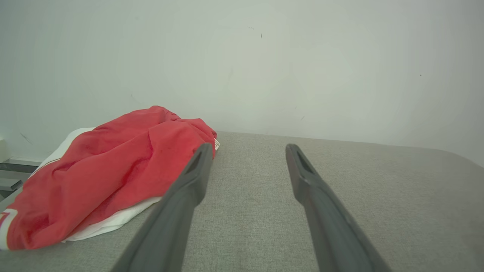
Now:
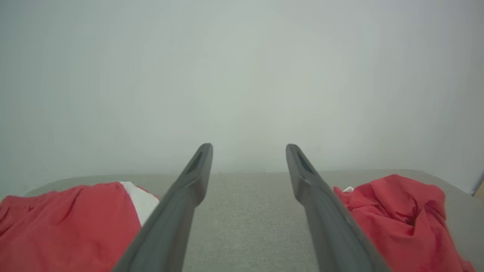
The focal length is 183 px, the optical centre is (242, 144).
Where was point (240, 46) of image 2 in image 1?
[276, 17]
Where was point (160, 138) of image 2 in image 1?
[199, 102]
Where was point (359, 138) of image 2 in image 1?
[389, 114]
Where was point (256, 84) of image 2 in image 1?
[288, 55]
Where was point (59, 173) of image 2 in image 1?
hidden
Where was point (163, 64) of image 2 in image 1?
[206, 34]
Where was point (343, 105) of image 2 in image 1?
[375, 79]
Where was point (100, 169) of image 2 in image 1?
hidden
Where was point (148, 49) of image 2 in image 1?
[193, 20]
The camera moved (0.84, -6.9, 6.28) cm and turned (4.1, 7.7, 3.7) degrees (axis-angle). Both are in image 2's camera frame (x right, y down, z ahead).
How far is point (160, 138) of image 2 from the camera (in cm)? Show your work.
Same point in image 1: (199, 102)
Lens distortion: small
With the camera's turn undone = (199, 102) rotated by (-4.1, -7.7, -3.7) degrees = (171, 118)
Shift in y = 118 - 138 = -20 px
Pixels from centre = 118 - 144 = -26 px
Depth = (focal length * move down - pixels from centre * move ahead) / shift = (183 * (-6.9) - (-26) * 6.28) / (-20) = (-1262.7 - (-163.28)) / (-20) = -1099.42 / (-20) = 55.0 cm
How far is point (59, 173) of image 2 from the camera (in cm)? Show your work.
Same point in image 1: hidden, so can't triangulate
Depth ≈ 53.5 cm
